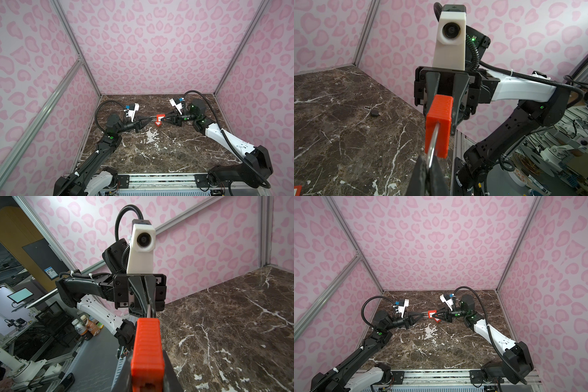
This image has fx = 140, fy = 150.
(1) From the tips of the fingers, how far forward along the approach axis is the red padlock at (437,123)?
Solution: 0.026 m
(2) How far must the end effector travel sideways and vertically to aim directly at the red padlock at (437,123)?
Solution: right by 0.011 m, up by 0.010 m
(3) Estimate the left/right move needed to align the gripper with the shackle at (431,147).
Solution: right by 0.005 m
